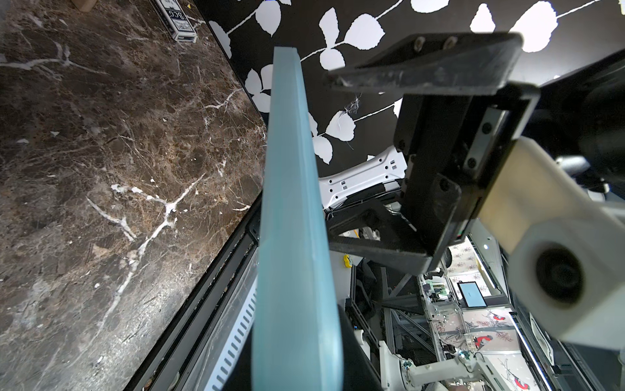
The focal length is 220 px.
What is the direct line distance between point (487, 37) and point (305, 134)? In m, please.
0.084
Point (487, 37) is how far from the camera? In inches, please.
3.4
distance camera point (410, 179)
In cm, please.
15.8
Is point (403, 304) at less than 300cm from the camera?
yes
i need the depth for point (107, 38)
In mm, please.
342
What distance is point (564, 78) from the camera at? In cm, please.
9.9
